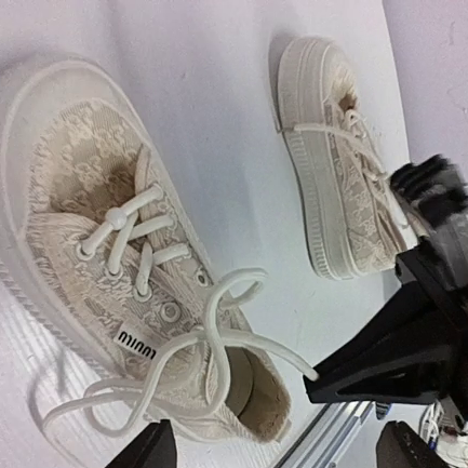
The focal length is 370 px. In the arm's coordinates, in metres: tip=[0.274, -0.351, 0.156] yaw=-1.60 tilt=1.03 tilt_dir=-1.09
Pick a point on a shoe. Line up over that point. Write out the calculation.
Shoe: pixel (357, 227)
Going straight down, the gripper lands at: (110, 367)
Gap right in the picture ≈ 0.242 m
Gap up in the picture ≈ 0.073 m
Picture right, in the arm's axes = (cos(yaw), sin(yaw)) = (cos(-1.60), sin(-1.60)) = (-0.029, -1.000)
Picture up, in the arm's axes = (-sin(yaw), cos(yaw)) = (1.000, -0.029)
Move = gap right × picture right + gap up × picture up = 0.242 × (-0.029, -1.000) + 0.073 × (1.000, -0.029) = (0.066, -0.244) m
Target = tip + move = (0.274, -0.351) + (0.066, -0.244) = (0.340, -0.595) m
Distance to move = √(0.066² + (-0.244)²) = 0.253 m
Lined up before the move (within 0.02 m)? 0.253 ≥ 0.02, so no
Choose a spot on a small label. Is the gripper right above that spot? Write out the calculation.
Small label: pixel (129, 339)
Going straight down, the gripper lands at: (110, 367)
Gap right in the picture ≈ 0.007 m
Gap up in the picture ≈ 0.013 m
Picture right, in the arm's axes = (cos(yaw), sin(yaw)) = (cos(-1.60), sin(-1.60)) = (-0.029, -1.000)
Picture up, in the arm's axes = (-sin(yaw), cos(yaw)) = (1.000, -0.029)
Move = gap right × picture right + gap up × picture up = 0.007 × (-0.029, -1.000) + 0.013 × (1.000, -0.029) = (0.013, -0.007) m
Target = tip + move = (0.274, -0.351) + (0.013, -0.007) = (0.287, -0.358) m
Distance to move = √(0.013² + (-0.007)²) = 0.015 m
Lined up (within 0.02 m)? 0.015 < 0.02, so yes
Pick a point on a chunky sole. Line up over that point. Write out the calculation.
Chunky sole: pixel (302, 67)
Going straight down, the gripper lands at: (110, 367)
Gap right in the picture ≈ 0.176 m
Gap up in the picture ≈ 0.211 m
Picture right, in the arm's axes = (cos(yaw), sin(yaw)) = (cos(-1.60), sin(-1.60)) = (-0.029, -1.000)
Picture up, in the arm's axes = (-sin(yaw), cos(yaw)) = (1.000, -0.029)
Move = gap right × picture right + gap up × picture up = 0.176 × (-0.029, -1.000) + 0.211 × (1.000, -0.029) = (0.206, -0.182) m
Target = tip + move = (0.274, -0.351) + (0.206, -0.182) = (0.480, -0.533) m
Distance to move = √(0.206² + (-0.182)²) = 0.275 m
Lined up before the move (within 0.02 m)? 0.275 ≥ 0.02, so no
